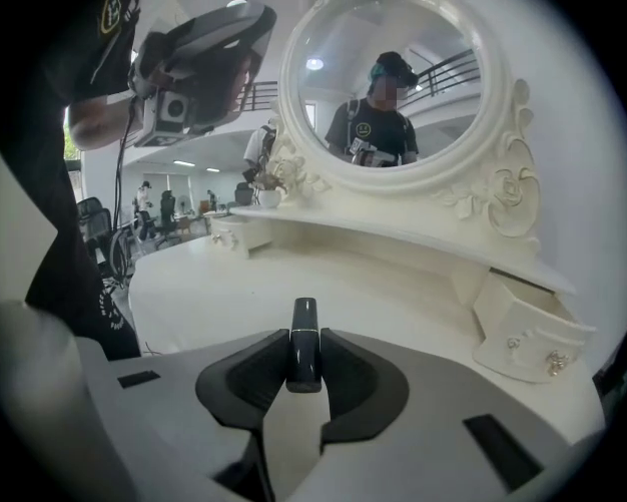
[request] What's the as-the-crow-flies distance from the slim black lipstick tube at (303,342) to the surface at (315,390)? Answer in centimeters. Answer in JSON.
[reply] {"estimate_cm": 3.5}
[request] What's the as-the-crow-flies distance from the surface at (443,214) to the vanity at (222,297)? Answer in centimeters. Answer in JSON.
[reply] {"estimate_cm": 37.7}
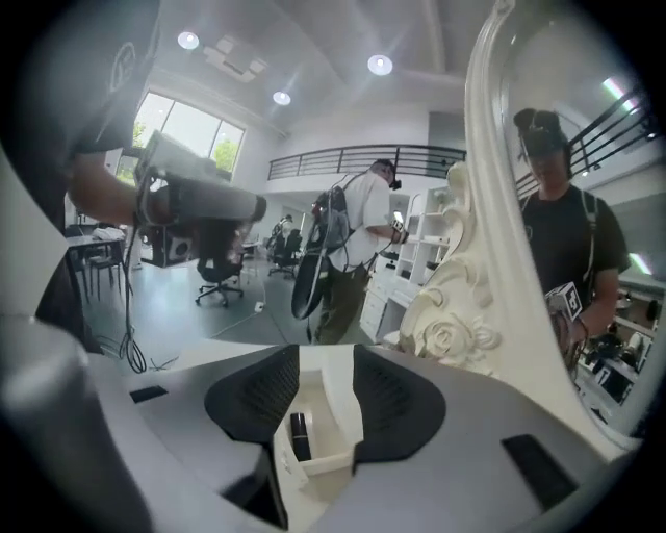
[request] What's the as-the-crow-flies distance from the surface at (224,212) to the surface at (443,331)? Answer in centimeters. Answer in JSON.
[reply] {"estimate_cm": 27.0}
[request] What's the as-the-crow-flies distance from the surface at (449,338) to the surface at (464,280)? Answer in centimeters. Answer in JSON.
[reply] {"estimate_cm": 7.6}
